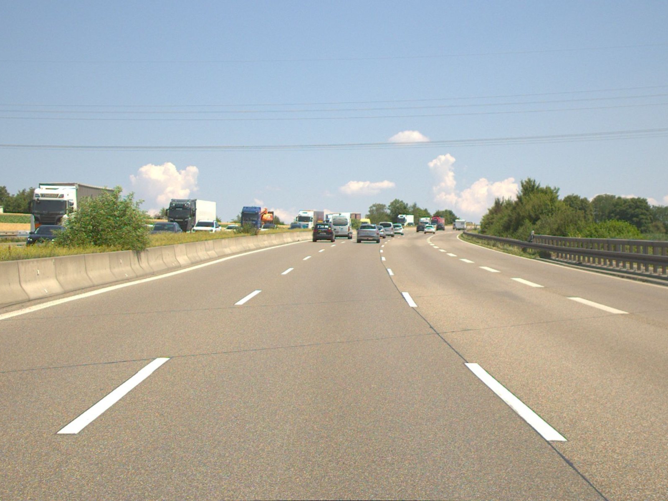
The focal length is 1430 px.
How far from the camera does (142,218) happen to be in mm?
43563

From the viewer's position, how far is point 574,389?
1384 centimetres

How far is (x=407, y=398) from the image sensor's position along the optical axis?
508 inches

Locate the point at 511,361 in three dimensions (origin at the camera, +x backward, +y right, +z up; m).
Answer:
(-16.74, 2.08, -1.29)

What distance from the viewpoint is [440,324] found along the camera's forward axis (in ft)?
77.0

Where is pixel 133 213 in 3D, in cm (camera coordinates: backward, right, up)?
(-4375, -614, 111)

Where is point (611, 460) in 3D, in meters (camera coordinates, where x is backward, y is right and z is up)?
(-9.51, 1.84, -1.39)

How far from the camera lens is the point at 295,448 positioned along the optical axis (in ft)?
32.7

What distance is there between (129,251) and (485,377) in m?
26.3

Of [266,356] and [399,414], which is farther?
[266,356]

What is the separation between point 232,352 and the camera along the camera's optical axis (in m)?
17.5

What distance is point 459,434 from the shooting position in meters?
10.7

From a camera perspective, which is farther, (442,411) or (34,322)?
(34,322)

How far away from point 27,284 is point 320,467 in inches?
774

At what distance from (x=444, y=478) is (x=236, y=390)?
4916mm

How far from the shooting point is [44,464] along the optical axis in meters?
9.10

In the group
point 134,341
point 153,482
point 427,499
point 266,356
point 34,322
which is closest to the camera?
point 427,499

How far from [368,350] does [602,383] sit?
4290 millimetres

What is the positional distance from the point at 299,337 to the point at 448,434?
9.44 meters

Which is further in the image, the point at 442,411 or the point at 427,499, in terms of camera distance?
the point at 442,411

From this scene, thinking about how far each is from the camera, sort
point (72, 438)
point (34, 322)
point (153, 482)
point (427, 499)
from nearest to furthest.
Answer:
point (427, 499) < point (153, 482) < point (72, 438) < point (34, 322)

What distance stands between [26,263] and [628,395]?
17.1 meters

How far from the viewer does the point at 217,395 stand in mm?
12995
